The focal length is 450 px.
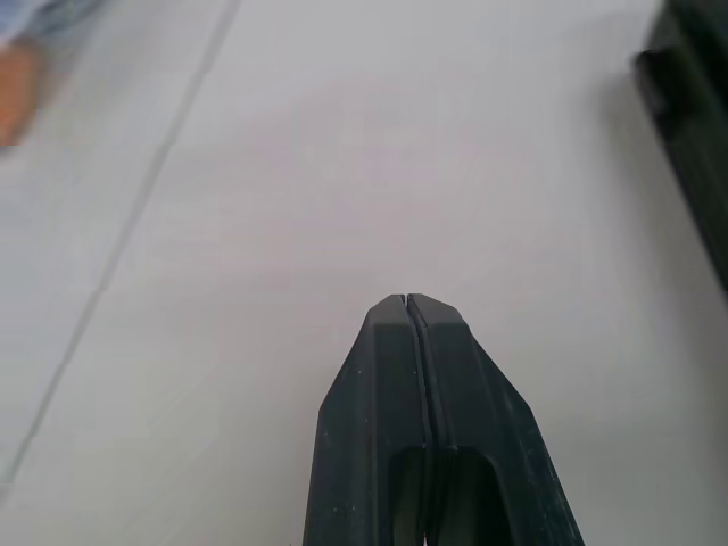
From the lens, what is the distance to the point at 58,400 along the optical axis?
0.470 feet

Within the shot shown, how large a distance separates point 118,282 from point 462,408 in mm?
145

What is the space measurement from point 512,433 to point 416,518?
18mm

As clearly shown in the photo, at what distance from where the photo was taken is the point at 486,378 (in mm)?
66

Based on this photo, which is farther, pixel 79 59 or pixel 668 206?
pixel 79 59

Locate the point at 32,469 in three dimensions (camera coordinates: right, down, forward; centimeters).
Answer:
(-10.0, 5.9, 13.3)

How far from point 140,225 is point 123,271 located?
0.02 meters

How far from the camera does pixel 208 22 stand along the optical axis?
0.761 ft

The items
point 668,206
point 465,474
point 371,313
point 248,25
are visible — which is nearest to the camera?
point 465,474

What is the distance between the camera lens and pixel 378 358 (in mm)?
68

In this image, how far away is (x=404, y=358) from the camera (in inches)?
2.69

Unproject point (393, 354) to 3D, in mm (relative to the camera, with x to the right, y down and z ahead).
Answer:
(4, 12, 69)

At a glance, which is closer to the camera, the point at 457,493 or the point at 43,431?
the point at 457,493

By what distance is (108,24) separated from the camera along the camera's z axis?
0.25 m

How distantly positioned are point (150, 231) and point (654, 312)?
168 mm

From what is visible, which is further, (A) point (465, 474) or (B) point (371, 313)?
(B) point (371, 313)

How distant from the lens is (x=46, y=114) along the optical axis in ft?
0.73

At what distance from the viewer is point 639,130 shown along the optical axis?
0.14 m

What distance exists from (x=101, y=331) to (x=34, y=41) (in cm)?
15.9

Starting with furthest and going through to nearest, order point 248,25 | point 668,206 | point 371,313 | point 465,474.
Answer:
point 248,25, point 668,206, point 371,313, point 465,474

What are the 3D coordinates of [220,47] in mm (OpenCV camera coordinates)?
(-71, -113, 220)

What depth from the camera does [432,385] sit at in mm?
64
